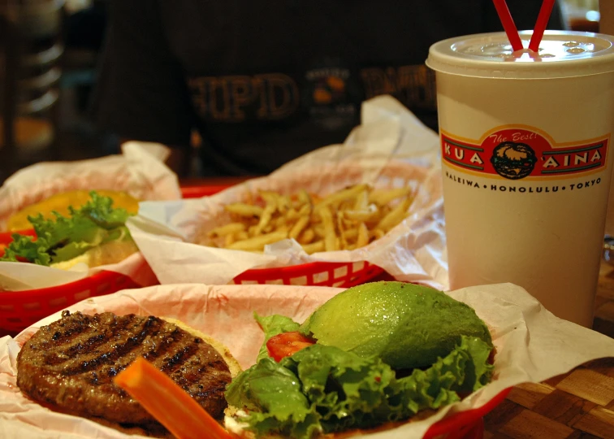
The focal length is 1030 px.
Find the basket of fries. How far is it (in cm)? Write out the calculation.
Location: (291, 228)
Edge pixels: (140, 248), (438, 206)
Size in pixels = sqrt((438 - 140)^2 + (248 - 206)^2) = 301 px
Physical size: about 20.9 cm
Depth = focal length * physical size / size in pixels = 1030 * 20.9 / 301 = 71.5 cm
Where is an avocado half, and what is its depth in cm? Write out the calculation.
Location: (395, 323)
Edge pixels: (306, 320), (486, 327)
Size in pixels = sqrt((486 - 306)^2 + (327 - 320)^2) = 180 px
Physical size: about 9.0 cm
Depth = focal length * physical size / size in pixels = 1030 * 9.0 / 180 = 51.5 cm
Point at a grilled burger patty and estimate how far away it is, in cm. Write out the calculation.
Location: (105, 354)
Edge pixels: (17, 362), (228, 370)
Size in pixels = sqrt((228 - 17)^2 + (370 - 362)^2) = 211 px
Physical size: about 11.2 cm
Depth = focal length * physical size / size in pixels = 1030 * 11.2 / 211 = 54.7 cm
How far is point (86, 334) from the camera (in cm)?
56.4
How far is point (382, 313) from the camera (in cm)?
51.7
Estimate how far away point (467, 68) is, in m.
0.548
